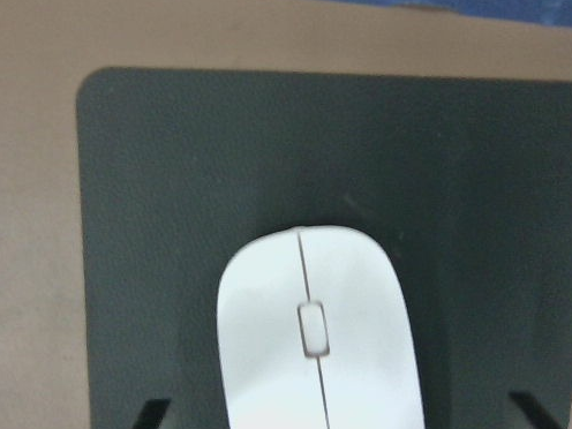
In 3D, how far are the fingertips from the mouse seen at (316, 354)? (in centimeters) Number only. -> 1.9
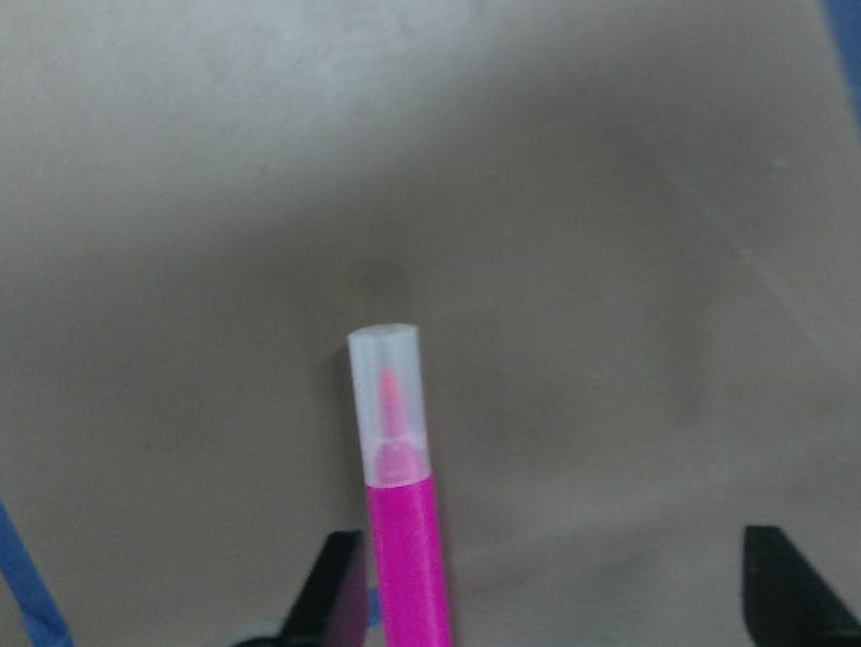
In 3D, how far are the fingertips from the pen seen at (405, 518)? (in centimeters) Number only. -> 4.8
